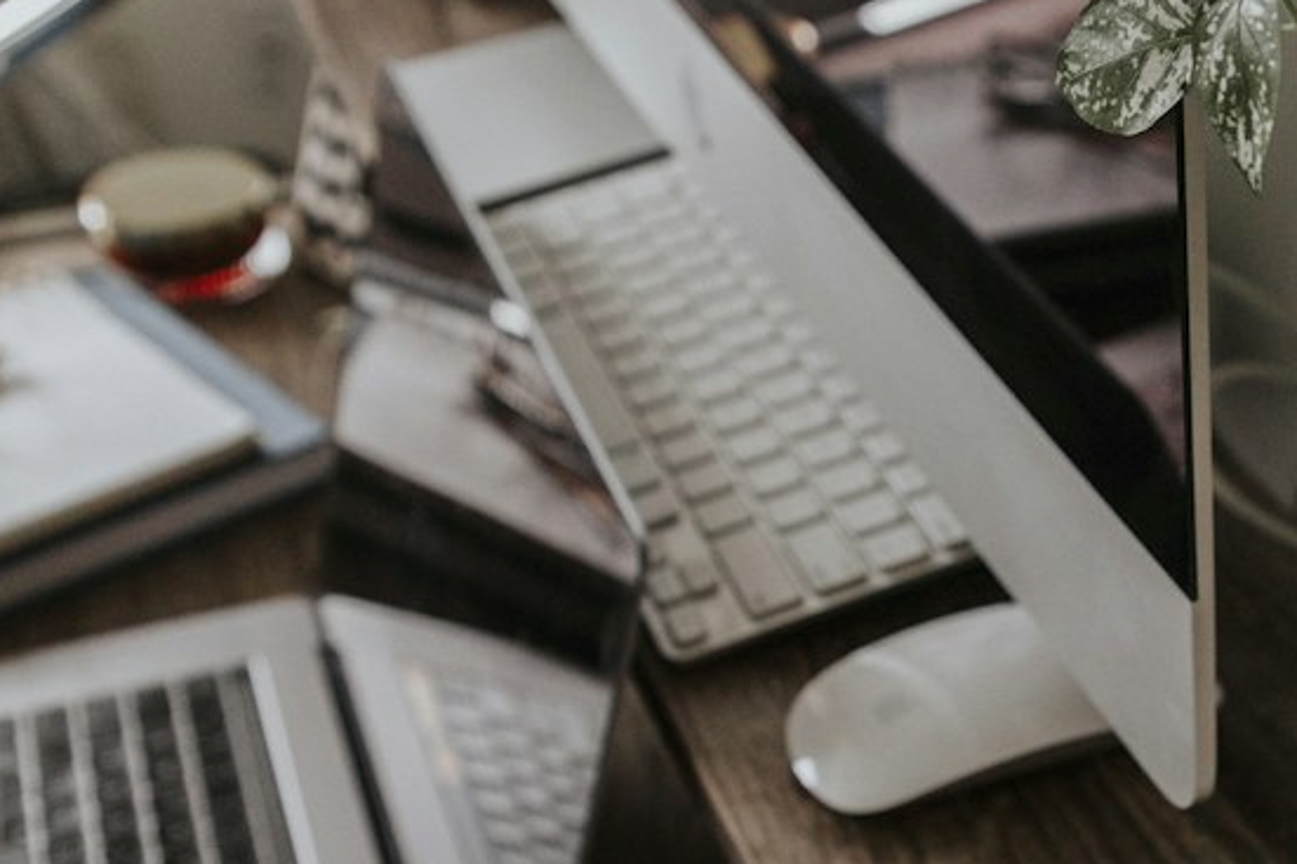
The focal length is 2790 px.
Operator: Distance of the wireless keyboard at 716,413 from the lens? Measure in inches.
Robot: 35.7 in
